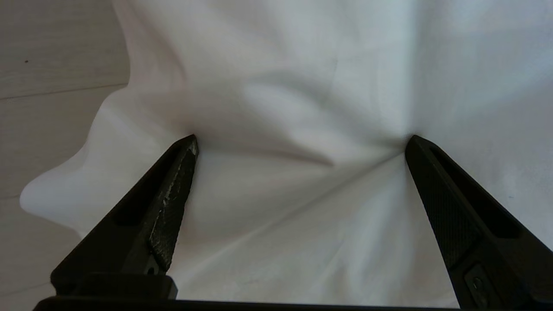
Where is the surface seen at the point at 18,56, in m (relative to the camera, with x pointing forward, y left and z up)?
(0.551, 0.528, 0.209)

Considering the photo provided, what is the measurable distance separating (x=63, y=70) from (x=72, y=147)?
164 mm

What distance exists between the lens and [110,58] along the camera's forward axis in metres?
0.604

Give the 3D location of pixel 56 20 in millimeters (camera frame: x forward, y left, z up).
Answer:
(571, 468, 292)

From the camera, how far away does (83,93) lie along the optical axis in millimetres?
592

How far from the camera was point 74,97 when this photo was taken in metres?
0.586

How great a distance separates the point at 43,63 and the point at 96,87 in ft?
0.341

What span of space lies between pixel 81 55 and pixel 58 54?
0.136ft

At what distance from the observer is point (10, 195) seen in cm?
54.9

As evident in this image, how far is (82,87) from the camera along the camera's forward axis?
59.2 cm

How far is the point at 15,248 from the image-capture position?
561mm

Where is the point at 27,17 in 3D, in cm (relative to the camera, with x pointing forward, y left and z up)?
(55.4, 51.3, 29.0)

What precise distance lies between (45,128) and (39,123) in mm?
15

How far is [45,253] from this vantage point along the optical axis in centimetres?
58.1

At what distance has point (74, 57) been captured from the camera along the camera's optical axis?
58.5cm

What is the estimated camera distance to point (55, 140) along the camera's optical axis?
1.885 feet
